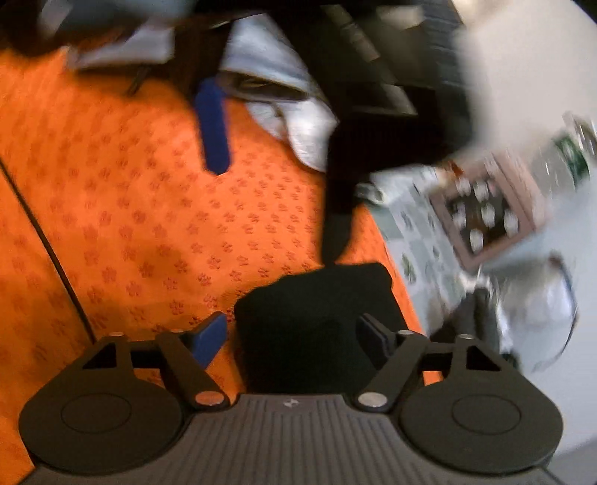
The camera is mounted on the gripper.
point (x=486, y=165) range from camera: 679 millimeters
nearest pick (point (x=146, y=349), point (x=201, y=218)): Point (x=146, y=349)
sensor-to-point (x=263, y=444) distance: 43 millimeters
